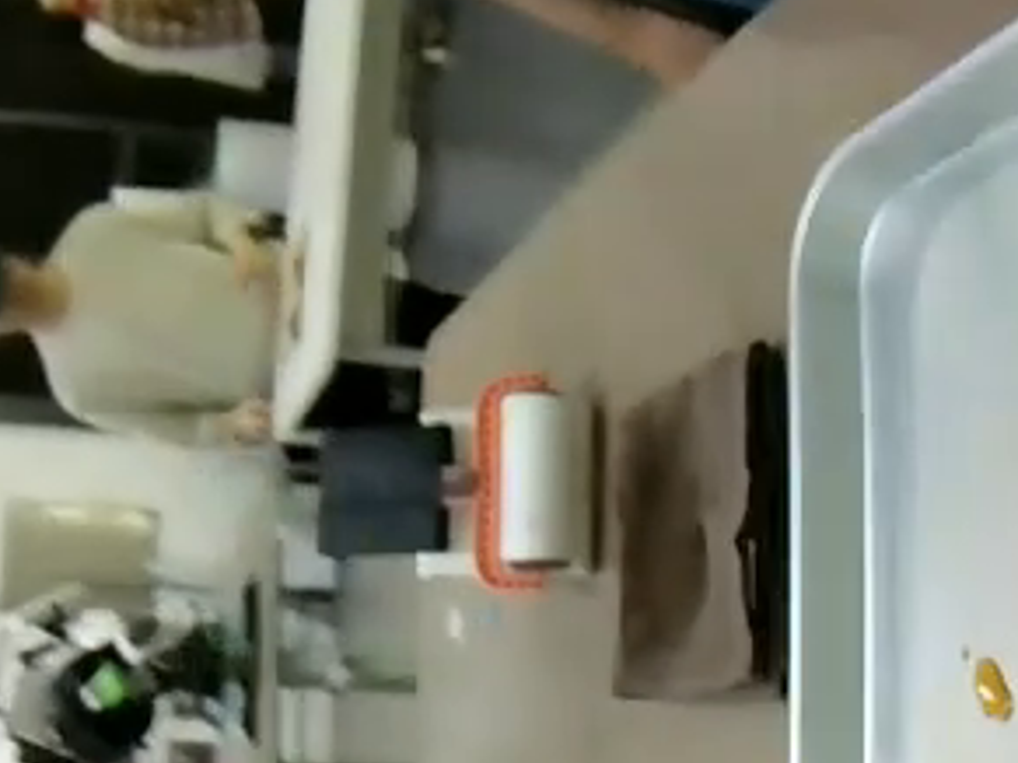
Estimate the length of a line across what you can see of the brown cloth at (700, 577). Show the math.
Physical size ~ 16.2 cm
Opposite edges: (697, 373), (702, 699)
Apparent size = sqrt((702 - 697)**2 + (699 - 373)**2) = 326 px
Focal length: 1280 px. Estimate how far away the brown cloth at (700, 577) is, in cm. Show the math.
Depth = focal length * physical size / apparent size = 1280 * 16.2 / 326 = 63.6 cm
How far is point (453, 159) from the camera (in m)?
4.10
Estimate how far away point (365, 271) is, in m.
1.95
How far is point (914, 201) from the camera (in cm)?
47.4
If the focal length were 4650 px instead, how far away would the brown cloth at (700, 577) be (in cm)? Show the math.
Depth = focal length * physical size / apparent size = 4650 * 16.2 / 326 = 231.1 cm
